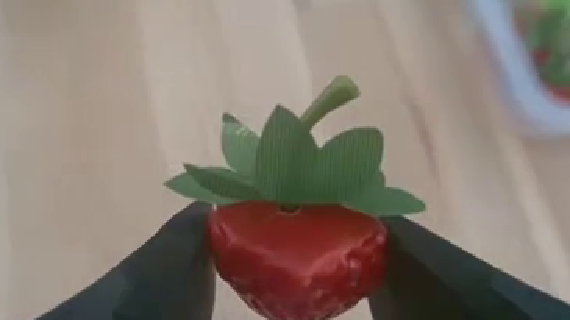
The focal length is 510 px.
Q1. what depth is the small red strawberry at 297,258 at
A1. Along the camera's viewing axis, the small red strawberry at 297,258 is 3.5 inches out.

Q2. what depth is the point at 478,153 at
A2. Along the camera's viewing axis, the point at 478,153 is 11.0 inches out.

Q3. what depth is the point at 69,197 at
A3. Along the camera's viewing axis, the point at 69,197 is 11.3 inches out.

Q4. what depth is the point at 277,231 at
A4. Along the camera's viewing axis, the point at 277,231 is 3.6 inches out.

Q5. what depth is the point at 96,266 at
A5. Along the camera's viewing axis, the point at 96,266 is 10.7 inches out.

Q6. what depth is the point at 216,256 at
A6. Along the camera's viewing axis, the point at 216,256 is 3.7 inches out.

